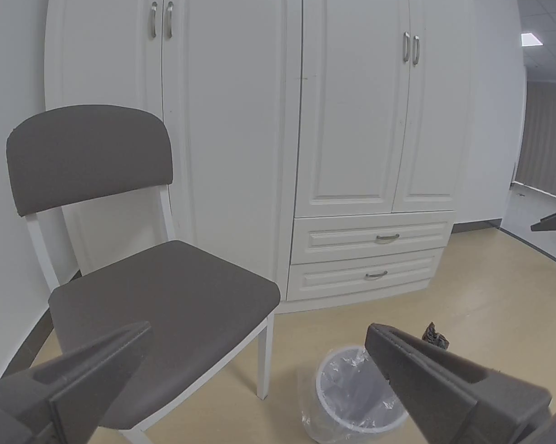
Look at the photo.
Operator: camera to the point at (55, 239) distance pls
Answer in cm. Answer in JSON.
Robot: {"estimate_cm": 76.3}
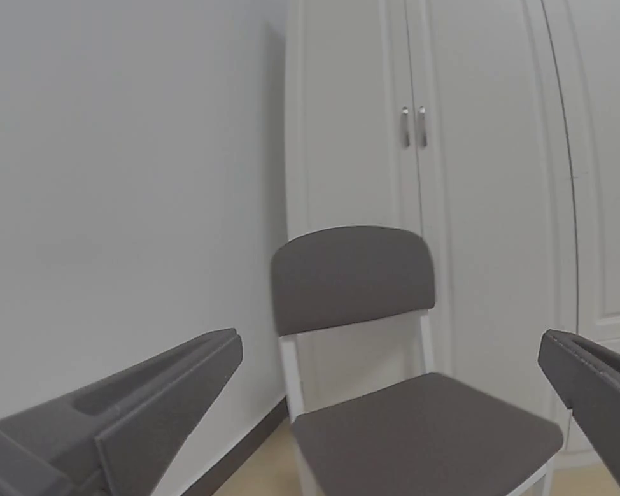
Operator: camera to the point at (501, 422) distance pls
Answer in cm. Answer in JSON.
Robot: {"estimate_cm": 51.3}
